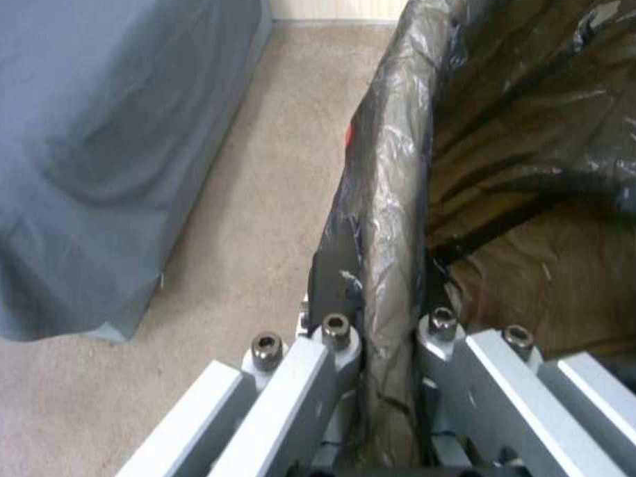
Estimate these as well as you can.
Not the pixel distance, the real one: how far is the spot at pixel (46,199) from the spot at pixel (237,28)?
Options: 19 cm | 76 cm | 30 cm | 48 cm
48 cm

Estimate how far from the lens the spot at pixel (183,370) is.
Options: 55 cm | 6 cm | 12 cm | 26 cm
55 cm

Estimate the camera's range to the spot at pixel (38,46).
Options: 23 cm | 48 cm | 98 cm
48 cm

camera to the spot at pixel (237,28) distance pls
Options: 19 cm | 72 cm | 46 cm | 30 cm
72 cm

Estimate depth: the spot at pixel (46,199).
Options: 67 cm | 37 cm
37 cm

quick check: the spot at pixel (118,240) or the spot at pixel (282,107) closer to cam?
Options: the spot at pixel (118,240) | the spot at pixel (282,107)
the spot at pixel (118,240)

